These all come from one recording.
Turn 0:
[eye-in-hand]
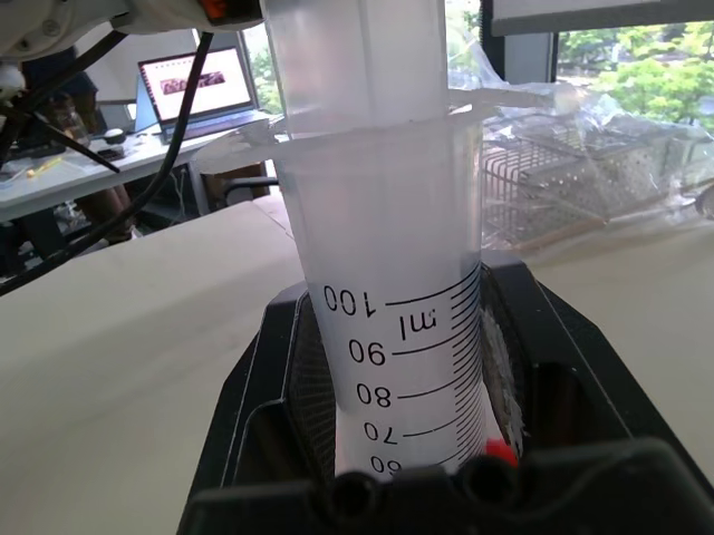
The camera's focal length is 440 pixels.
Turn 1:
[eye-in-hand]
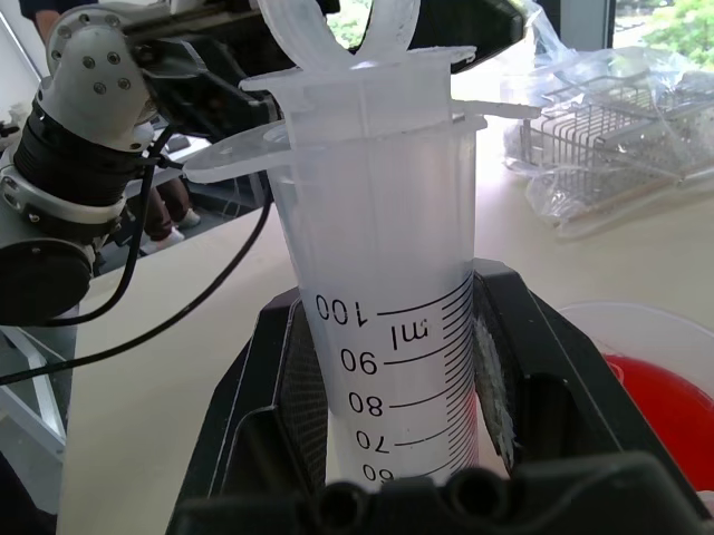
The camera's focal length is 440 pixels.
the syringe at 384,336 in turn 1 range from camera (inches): 2.9
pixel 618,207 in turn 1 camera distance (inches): 16.1
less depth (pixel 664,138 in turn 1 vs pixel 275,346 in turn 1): pixel 275,346 in turn 1
